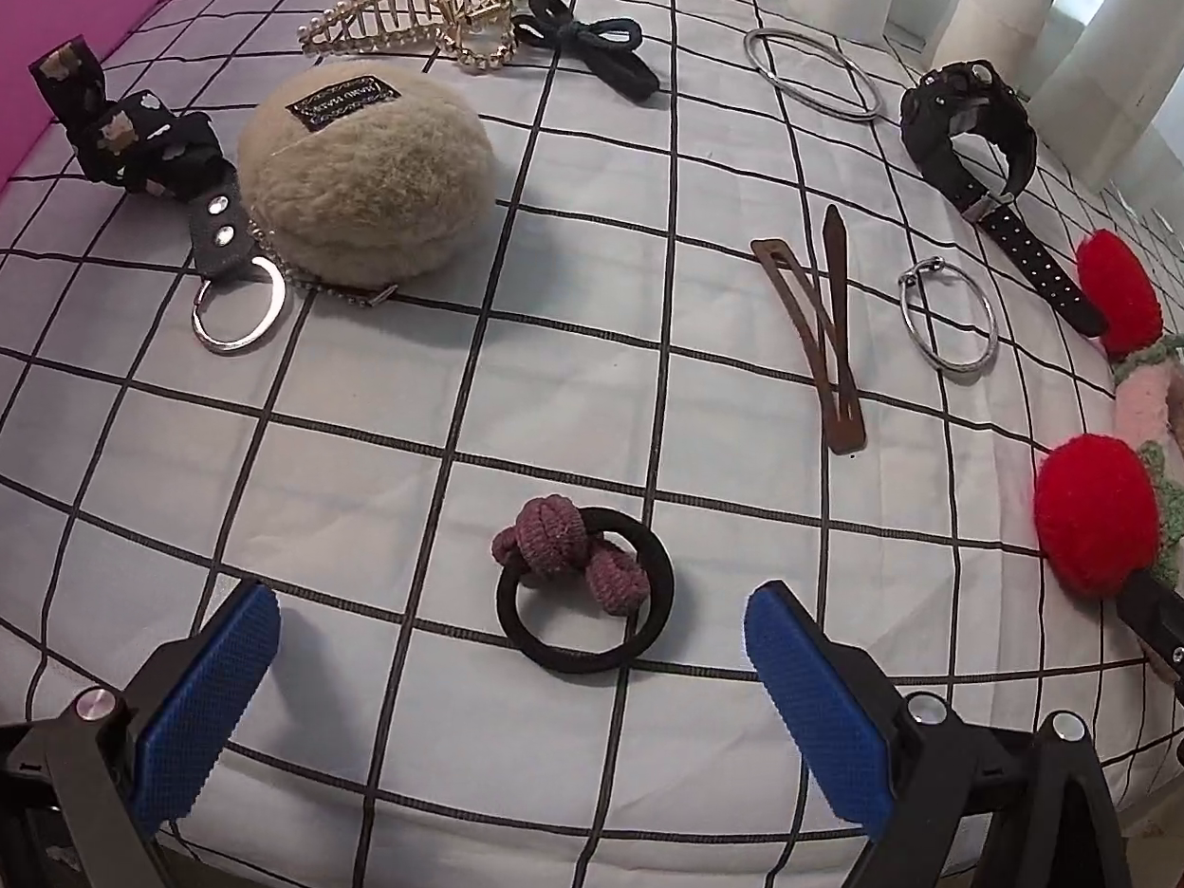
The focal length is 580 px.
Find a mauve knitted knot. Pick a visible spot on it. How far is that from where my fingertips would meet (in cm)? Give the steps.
Where the fingertips would meet: pixel (513, 570), depth ≈ 13.1 cm
Mauve knitted knot: pixel (551, 541), depth ≈ 11.3 cm
Forward = object depth - fingertip depth = 11.3 - 13.1 = -1.8 cm
Right of the fingertips ≈ 0.8 cm
Down from the fingertips ≈ -1.1 cm
Straight-line distance = √(forward² + right² + down²) = √((-1.8)² + 0.8² + (-1.1)²) = 2.3 cm
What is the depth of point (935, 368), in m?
0.150
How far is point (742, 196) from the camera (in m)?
0.172
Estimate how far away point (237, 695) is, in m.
0.087
